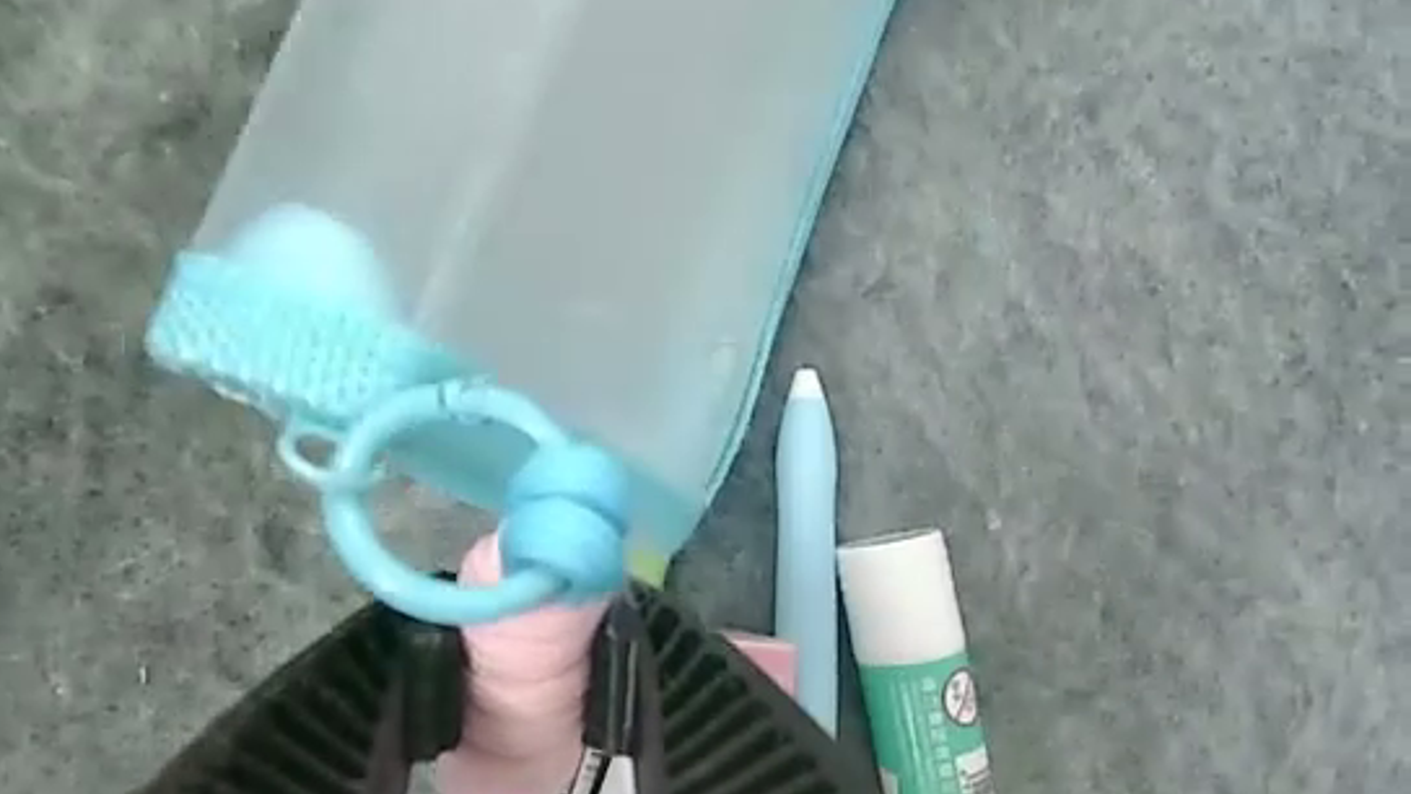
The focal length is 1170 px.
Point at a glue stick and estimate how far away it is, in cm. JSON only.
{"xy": [924, 712], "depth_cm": 20.7}
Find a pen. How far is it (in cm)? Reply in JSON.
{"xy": [802, 556], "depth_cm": 21.5}
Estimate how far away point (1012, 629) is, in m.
0.229
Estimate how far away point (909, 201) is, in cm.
23.3
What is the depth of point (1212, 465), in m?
0.239
